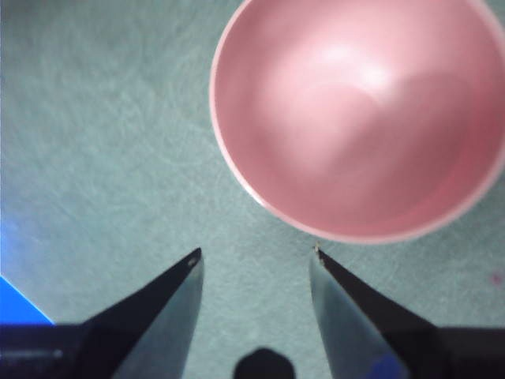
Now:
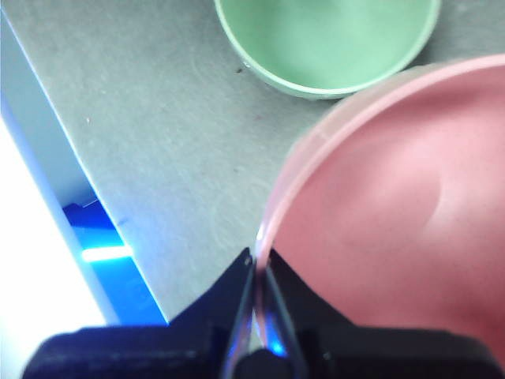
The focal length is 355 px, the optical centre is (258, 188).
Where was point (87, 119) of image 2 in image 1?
out of view
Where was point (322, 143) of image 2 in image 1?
moved
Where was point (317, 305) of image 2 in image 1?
on the gripper
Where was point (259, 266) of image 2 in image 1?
on the gripper
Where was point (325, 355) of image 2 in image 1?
on the gripper
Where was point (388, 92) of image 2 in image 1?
moved
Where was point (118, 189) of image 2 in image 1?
out of view
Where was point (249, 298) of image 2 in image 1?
on the gripper
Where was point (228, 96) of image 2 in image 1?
out of view
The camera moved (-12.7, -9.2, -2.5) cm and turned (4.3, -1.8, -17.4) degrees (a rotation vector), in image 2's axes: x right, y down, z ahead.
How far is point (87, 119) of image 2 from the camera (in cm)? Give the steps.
Match in image 1: out of view, so can't triangulate
Depth by eye ≈ 29.0 cm
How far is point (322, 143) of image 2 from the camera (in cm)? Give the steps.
Match in image 1: it moved, so can't triangulate
Depth by eye ≈ 10.3 cm
